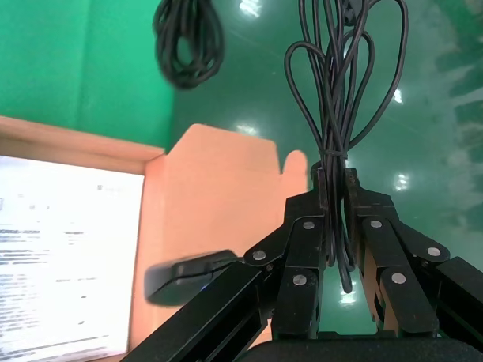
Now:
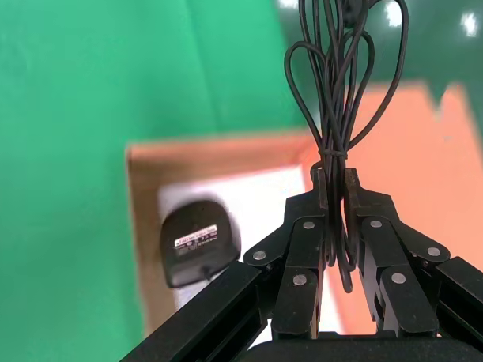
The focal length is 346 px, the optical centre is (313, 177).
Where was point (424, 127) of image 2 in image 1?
[267, 175]
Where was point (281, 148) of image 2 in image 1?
[131, 155]
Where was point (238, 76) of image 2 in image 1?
[117, 81]
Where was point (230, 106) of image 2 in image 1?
[98, 105]
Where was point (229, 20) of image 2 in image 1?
[128, 32]
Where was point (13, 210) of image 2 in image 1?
out of view
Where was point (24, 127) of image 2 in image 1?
out of view
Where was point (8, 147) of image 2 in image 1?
out of view
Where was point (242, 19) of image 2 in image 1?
[141, 34]
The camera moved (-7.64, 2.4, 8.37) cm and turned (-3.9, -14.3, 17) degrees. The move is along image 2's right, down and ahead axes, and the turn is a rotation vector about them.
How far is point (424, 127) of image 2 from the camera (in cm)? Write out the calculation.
Match in image 1: (267, 175)
Lens distortion: small
With the camera's turn undone = (267, 175) rotated by (3.9, 14.3, -17) degrees = (350, 152)
Parallax in x = 350 - 424 = -74 px
Pixels from centre = 350 - 313 = 37 px
Depth = (focal length × move right - pixels from centre × move ahead) / parallax = (346 × (-7.64) - 37 × 8.37) / (-74) = (-2643.44 - 309.69) / (-74) = -2953.13 / (-74) = 39.9 cm
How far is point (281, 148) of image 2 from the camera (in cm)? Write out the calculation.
Match in image 1: (131, 155)
Lens distortion: small
With the camera's turn undone = (131, 155) rotated by (3.9, 14.3, -17) degrees = (227, 172)
Parallax in x = 227 - 281 = -54 px
Pixels from centre = 227 - 313 = -86 px
Depth = (focal length × move right - pixels from centre × move ahead) / parallax = (346 × (-7.64) - (-86) × 8.37) / (-54) = (-2643.44 - (-719.82)) / (-54) = -1923.62 / (-54) = 35.6 cm
